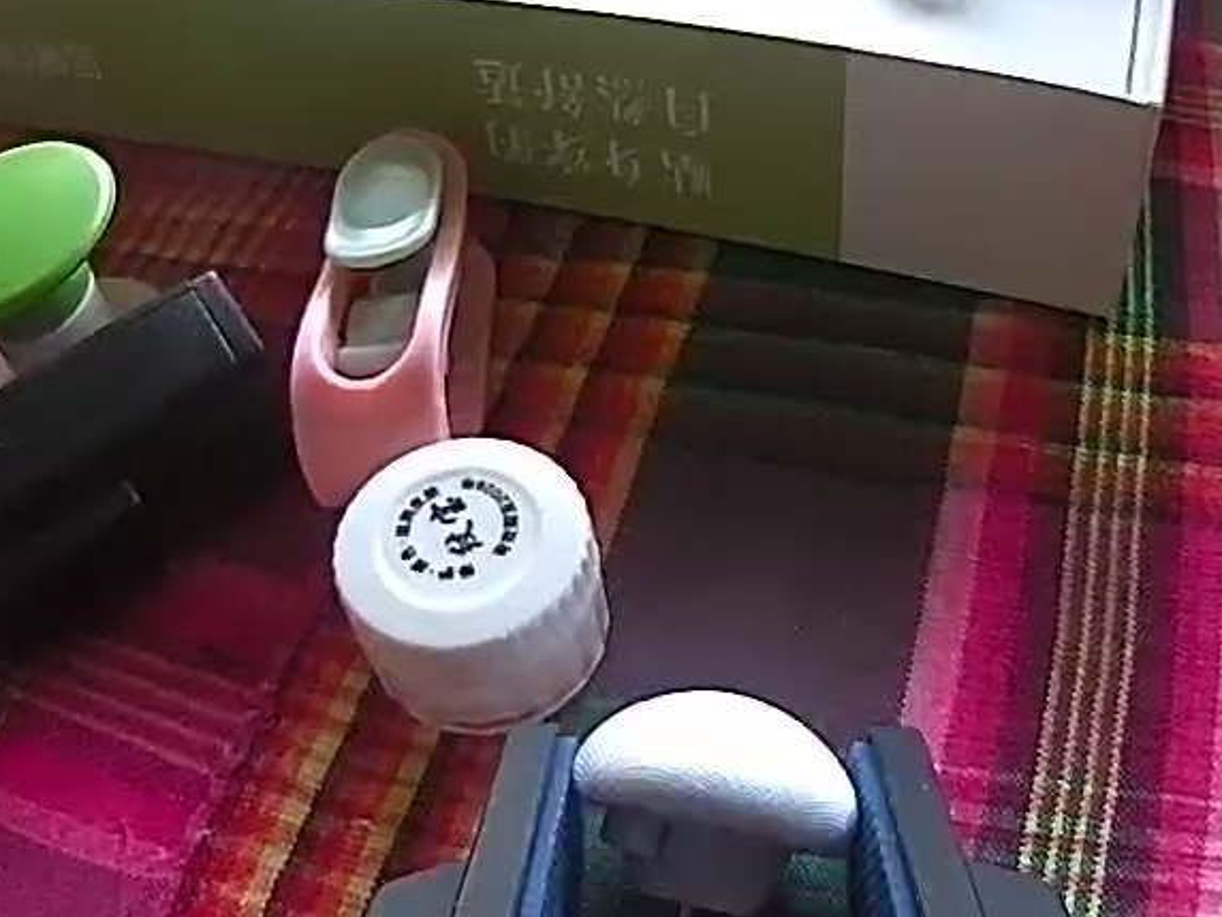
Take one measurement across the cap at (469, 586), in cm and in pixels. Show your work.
Actual size ≈ 2.6 cm
Edge pixels: (348, 617), (600, 554)
Apparent size = √((600 - 348)² + (617 - 554)²) = 260 px
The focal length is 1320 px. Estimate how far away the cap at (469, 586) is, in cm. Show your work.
Distance = focal length · actual size / apparent size = 1320 · 2.6 / 260 = 13.2 cm
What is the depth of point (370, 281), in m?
0.16
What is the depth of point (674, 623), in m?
0.14
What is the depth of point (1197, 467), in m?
0.15
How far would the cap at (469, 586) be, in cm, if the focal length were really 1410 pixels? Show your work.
Distance = focal length · actual size / apparent size = 1410 · 2.6 / 260 = 14.1 cm
